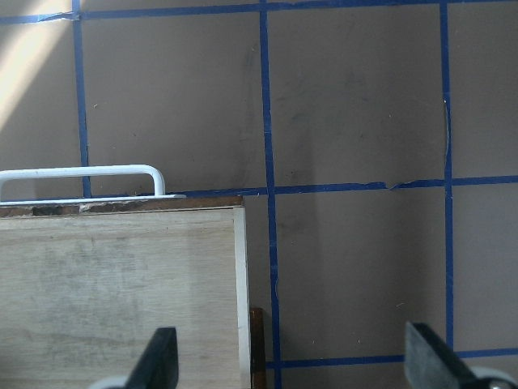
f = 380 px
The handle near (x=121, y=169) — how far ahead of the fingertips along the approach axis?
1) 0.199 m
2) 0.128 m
1) 0.199 m
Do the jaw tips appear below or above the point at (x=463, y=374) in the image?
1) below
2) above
2) above
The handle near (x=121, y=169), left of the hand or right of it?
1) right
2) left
2) left
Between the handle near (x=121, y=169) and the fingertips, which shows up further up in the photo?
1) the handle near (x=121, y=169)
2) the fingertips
1) the handle near (x=121, y=169)
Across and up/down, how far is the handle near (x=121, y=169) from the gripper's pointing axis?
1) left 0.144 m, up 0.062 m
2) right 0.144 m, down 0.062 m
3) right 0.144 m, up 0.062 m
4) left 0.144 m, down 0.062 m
1) left 0.144 m, up 0.062 m
